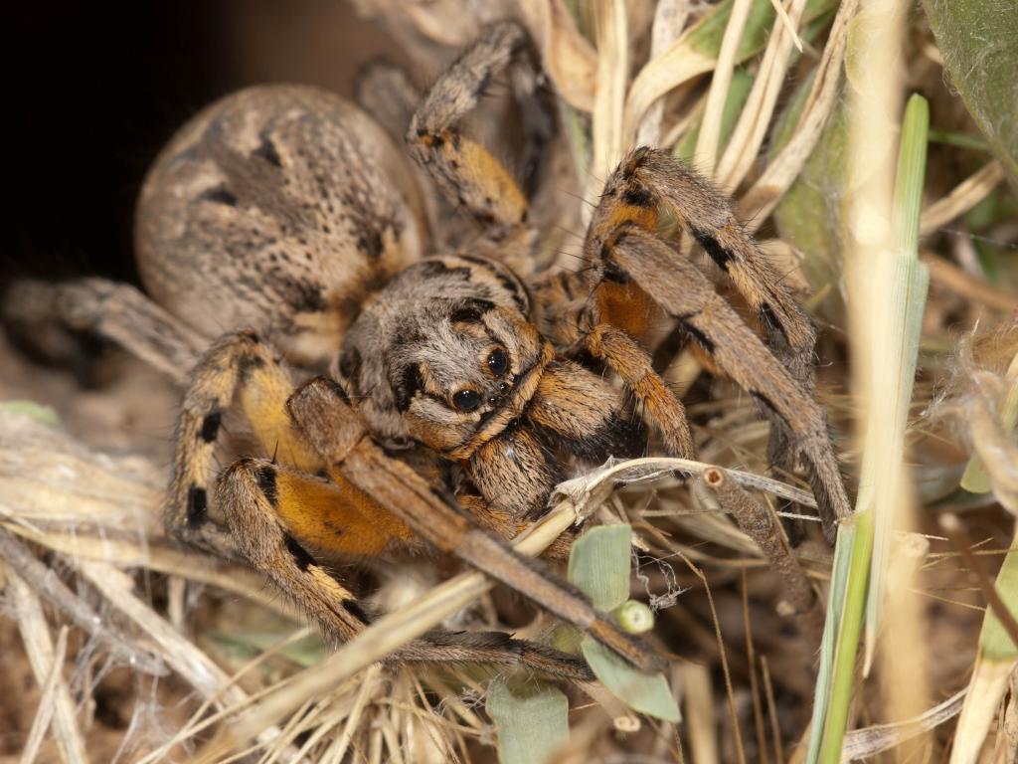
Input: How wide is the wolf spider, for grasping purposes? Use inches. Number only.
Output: 1.5
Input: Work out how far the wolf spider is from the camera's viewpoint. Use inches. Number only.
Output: 2.9
